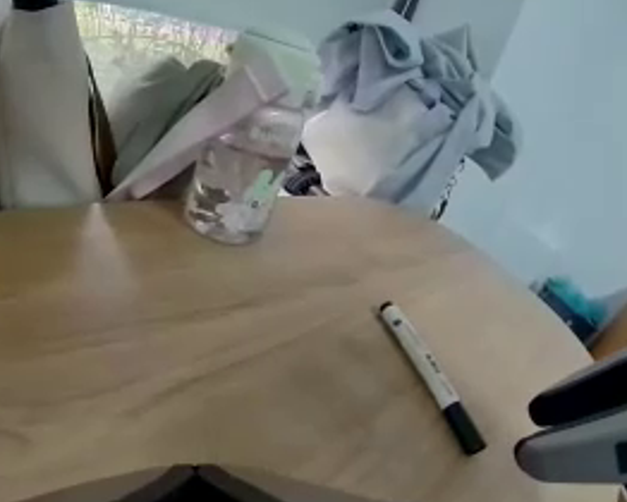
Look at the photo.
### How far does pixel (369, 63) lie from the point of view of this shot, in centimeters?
60.9 cm

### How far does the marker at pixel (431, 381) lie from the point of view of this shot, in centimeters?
27.4 cm

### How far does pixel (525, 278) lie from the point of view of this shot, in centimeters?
159.1 cm

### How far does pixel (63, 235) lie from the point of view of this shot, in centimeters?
23.8 cm

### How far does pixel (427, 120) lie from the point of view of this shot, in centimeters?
62.2 cm

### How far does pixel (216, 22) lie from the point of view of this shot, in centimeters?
55.9 cm

